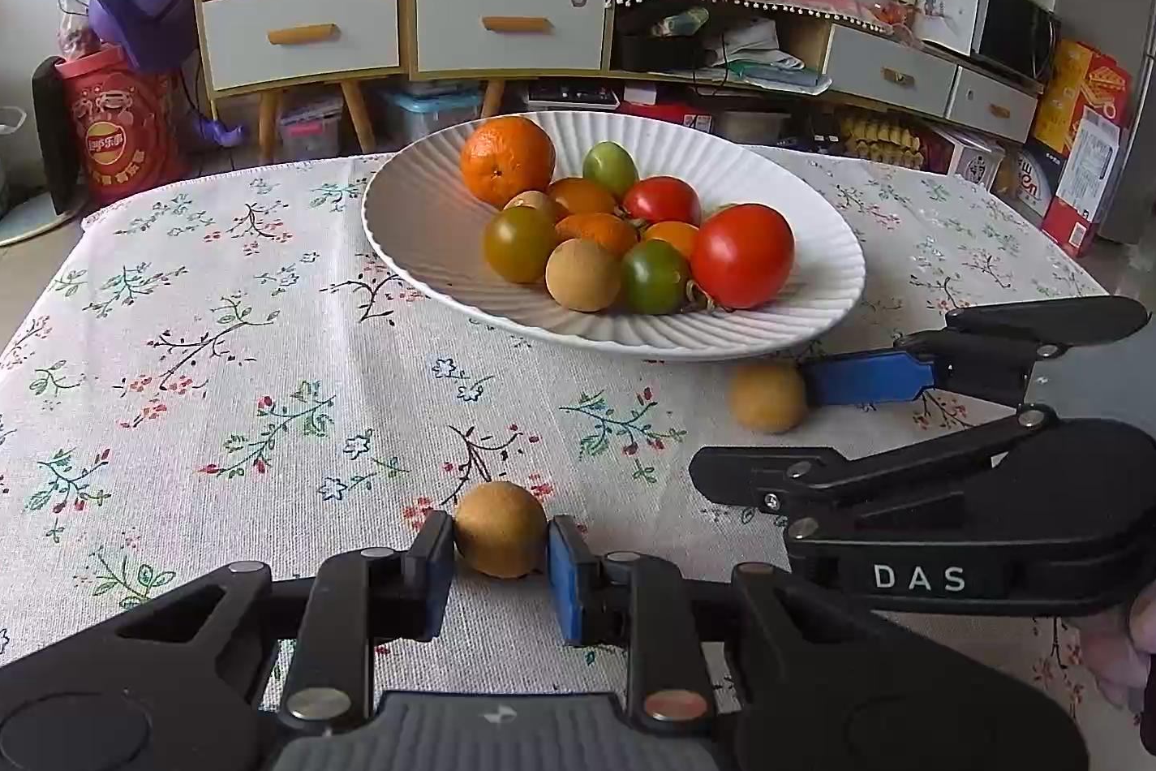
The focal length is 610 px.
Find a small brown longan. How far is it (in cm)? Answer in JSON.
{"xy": [500, 540], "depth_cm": 14.1}
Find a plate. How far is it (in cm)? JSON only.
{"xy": [419, 232], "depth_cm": 23.3}
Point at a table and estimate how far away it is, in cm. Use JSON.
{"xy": [192, 352], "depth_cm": 22.5}
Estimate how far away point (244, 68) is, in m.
0.930
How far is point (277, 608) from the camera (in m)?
0.091
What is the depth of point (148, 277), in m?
0.266
